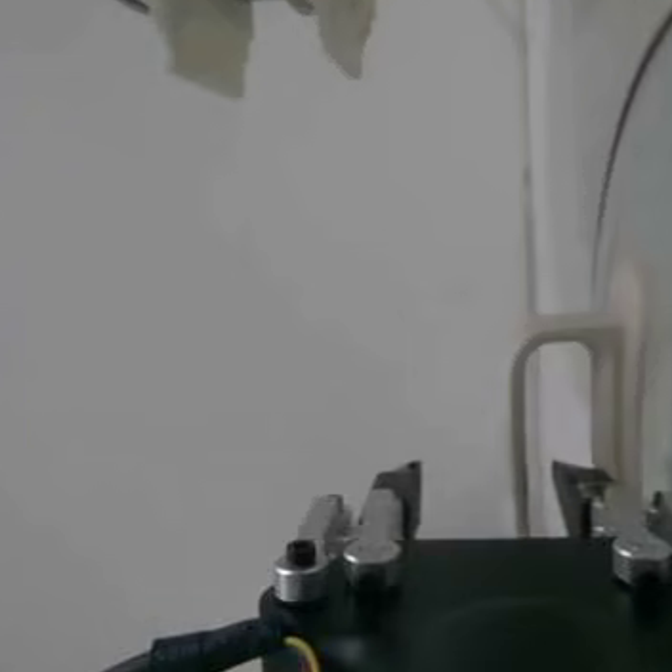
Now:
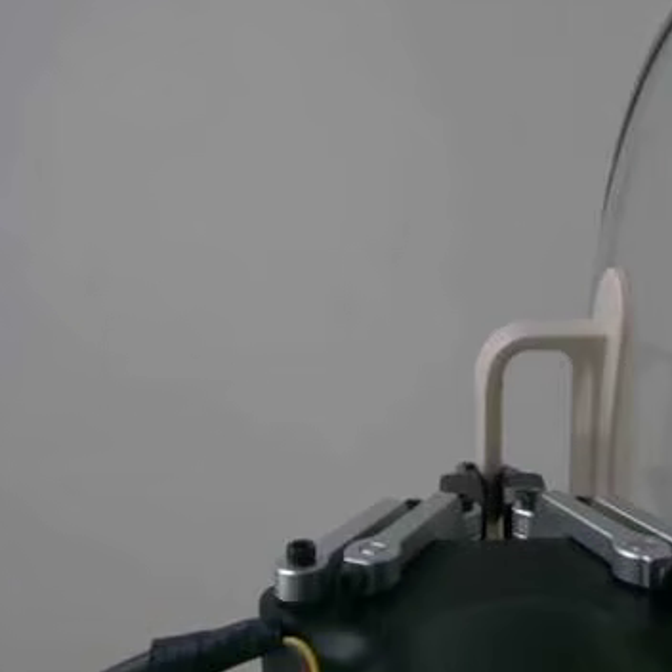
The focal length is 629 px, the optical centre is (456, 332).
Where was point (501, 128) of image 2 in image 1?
[143, 148]
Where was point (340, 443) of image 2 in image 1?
[39, 475]
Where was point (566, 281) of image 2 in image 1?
[230, 287]
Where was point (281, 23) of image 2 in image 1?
out of view
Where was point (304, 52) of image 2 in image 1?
out of view
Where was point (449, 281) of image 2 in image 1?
[120, 300]
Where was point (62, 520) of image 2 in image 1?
out of view
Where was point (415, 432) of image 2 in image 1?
[112, 452]
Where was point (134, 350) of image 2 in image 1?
out of view
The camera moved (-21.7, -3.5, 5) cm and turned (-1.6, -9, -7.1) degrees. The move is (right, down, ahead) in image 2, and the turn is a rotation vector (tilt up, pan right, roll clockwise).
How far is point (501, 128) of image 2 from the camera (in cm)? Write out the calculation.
Same point in image 1: (143, 148)
Lens distortion: small
With the camera's turn undone = (143, 148) rotated by (1.6, 9, 7.1) degrees = (280, 111)
Parallax in x = 280 − 501 = -221 px
Pixels from centre = 280 − 456 = -176 px
Depth = (focal length × move right − pixels from centre × move ahead) ÷ parallax = (629 × (-21.7) − (-176) × 5) ÷ (-221) = (-13649.3 − (-880)) ÷ (-221) = -12769.3 ÷ (-221) = 57.8 cm
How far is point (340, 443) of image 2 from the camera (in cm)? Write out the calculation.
Same point in image 1: (39, 475)
Lens distortion: small
With the camera's turn undone = (39, 475) rotated by (1.6, 9, 7.1) degrees = (158, 403)
Parallax in x = 158 − 340 = -182 px
Pixels from centre = 158 − 456 = -298 px
Depth = (focal length × move right − pixels from centre × move ahead) ÷ parallax = (629 × (-21.7) − (-298) × 5) ÷ (-182) = (-13649.3 − (-1490)) ÷ (-182) = -12159.3 ÷ (-182) = 66.8 cm
